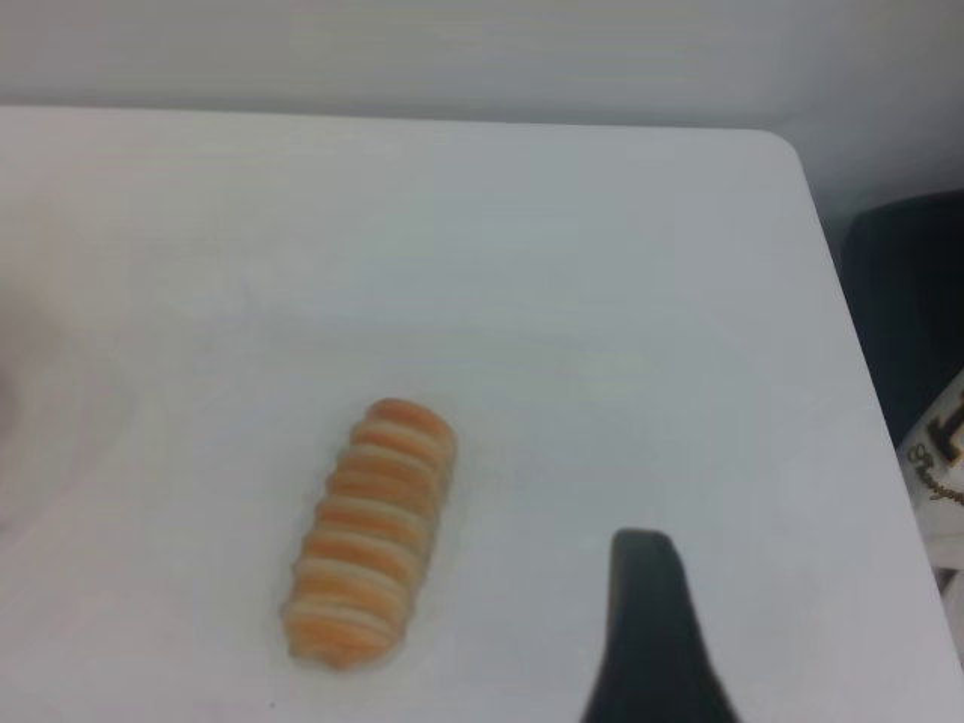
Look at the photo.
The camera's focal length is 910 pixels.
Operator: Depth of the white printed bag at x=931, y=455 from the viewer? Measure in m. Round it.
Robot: 0.64 m.
